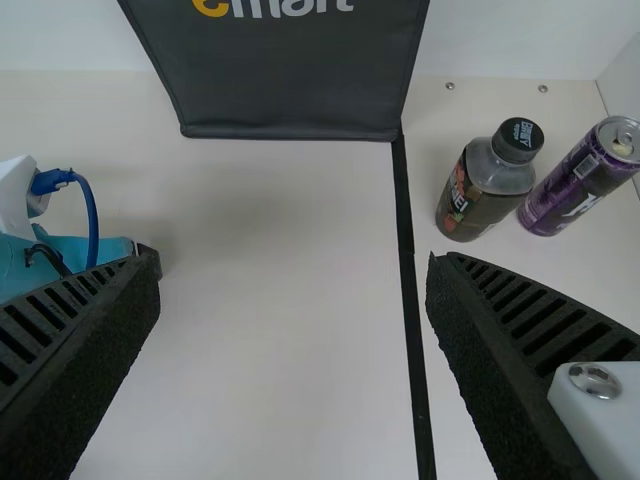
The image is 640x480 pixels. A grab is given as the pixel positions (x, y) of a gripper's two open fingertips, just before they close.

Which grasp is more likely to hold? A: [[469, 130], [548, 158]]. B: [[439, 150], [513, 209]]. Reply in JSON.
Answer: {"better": "A", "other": "misses"}

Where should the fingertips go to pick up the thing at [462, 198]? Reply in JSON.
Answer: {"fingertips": [[466, 130], [537, 188]]}

